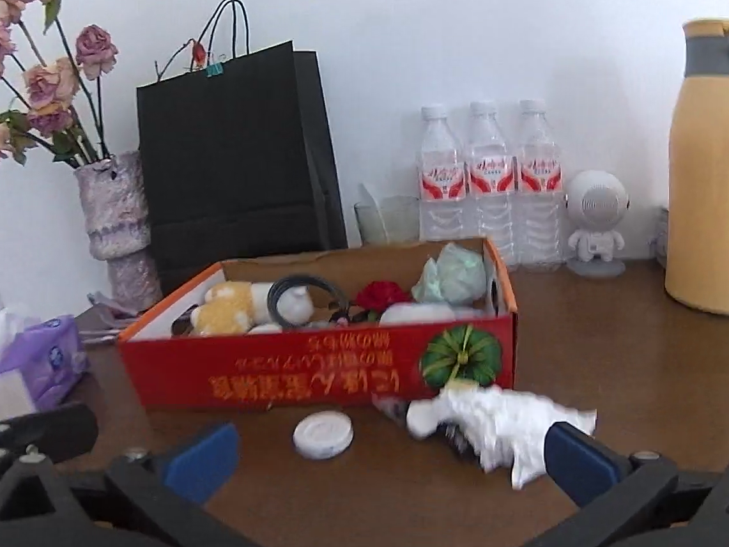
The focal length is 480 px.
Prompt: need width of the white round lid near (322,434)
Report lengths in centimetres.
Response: approximately 4.3 cm

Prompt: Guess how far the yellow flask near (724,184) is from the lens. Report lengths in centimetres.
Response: approximately 37.6 cm

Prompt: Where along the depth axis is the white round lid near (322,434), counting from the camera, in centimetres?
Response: approximately 32.0 cm

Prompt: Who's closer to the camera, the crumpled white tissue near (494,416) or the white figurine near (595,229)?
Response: the crumpled white tissue

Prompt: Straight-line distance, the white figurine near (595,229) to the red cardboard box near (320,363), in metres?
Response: approximately 0.411 m

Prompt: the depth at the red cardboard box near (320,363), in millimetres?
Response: approximately 343 mm

